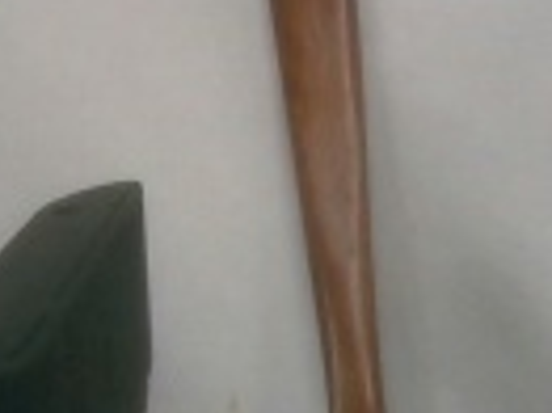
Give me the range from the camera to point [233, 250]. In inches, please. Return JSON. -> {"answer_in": 6.4}
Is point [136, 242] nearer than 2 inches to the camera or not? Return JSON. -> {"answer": false}
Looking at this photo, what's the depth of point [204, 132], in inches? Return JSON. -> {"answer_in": 6.5}
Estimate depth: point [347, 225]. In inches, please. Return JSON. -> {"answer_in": 6.0}
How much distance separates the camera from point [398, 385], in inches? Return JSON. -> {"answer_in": 6.1}
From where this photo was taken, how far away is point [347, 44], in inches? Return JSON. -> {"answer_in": 6.1}
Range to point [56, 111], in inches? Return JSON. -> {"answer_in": 6.7}
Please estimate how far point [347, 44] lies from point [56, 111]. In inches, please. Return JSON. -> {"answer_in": 2.1}
